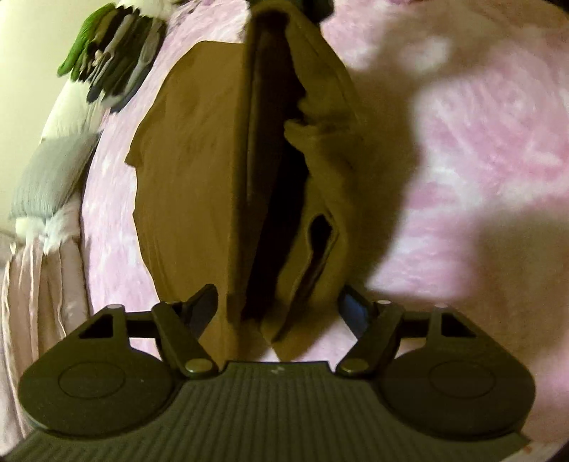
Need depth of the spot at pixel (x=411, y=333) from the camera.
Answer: 3.2 in
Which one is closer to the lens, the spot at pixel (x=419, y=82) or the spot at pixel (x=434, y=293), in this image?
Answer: the spot at pixel (x=434, y=293)
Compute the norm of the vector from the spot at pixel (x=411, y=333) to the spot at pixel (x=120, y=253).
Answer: 17.6 in
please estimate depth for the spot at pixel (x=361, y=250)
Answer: 5.7 in
